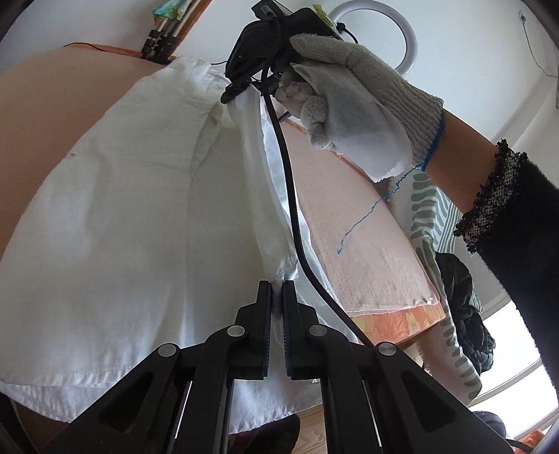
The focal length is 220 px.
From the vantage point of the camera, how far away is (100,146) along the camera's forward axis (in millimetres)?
140

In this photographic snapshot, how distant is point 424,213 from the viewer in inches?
28.88

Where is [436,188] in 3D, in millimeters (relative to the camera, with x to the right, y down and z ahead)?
(620, -153, 717)

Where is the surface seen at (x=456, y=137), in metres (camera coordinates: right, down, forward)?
(0.115, -0.059, 0.103)

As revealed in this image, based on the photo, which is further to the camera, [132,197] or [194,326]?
[132,197]

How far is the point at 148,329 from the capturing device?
0.10m

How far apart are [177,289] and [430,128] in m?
0.19

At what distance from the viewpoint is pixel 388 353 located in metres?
0.06

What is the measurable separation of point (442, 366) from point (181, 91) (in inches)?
37.33

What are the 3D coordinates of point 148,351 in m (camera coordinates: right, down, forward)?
(-0.073, 0.070, 0.095)

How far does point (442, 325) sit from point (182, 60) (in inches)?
38.19

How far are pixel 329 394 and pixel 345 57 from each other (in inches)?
7.28

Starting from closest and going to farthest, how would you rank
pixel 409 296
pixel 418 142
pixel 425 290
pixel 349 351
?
1. pixel 349 351
2. pixel 418 142
3. pixel 409 296
4. pixel 425 290

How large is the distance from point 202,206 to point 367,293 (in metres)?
0.23

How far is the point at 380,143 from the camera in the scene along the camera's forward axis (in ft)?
0.41

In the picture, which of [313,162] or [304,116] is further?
[313,162]

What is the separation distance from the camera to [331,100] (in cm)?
13.2

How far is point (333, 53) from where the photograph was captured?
0.398 ft

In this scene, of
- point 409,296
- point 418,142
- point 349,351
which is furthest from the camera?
point 409,296

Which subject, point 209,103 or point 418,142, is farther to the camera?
point 209,103

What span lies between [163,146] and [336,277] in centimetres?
23.3

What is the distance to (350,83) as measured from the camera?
0.12 metres

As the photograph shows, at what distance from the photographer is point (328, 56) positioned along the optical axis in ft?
0.41
